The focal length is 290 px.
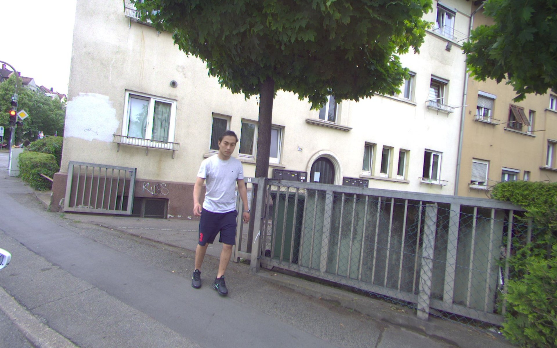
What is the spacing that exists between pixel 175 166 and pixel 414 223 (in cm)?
619

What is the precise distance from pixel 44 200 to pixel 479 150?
15986 millimetres

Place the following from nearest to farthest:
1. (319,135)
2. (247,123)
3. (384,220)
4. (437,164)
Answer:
1. (384,220)
2. (247,123)
3. (319,135)
4. (437,164)

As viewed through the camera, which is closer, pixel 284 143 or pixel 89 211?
pixel 89 211

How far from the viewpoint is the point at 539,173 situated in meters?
14.7

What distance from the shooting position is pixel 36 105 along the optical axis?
56377 millimetres

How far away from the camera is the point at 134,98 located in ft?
23.9

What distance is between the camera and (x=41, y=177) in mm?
8055

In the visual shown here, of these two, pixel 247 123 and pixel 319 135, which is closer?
pixel 247 123

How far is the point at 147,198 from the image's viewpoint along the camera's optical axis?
7.28 meters

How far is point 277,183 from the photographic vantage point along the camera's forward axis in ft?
12.4

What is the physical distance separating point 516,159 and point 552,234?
14789 millimetres

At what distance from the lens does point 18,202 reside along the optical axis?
6697 millimetres

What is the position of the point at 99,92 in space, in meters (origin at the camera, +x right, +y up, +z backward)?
(-4.29, 2.04, -6.80)

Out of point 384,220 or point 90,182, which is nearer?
point 384,220

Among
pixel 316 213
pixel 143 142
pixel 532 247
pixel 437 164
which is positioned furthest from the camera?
pixel 437 164

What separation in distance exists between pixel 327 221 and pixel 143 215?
5.65 meters

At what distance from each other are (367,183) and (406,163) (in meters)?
2.28

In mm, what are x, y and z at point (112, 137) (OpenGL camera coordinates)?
(-4039, 1030, -6928)

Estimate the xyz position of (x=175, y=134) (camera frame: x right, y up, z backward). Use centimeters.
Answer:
(-274, 120, -754)

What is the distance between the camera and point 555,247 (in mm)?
2490

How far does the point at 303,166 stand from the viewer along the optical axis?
9202 mm

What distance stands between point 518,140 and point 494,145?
1.79 metres
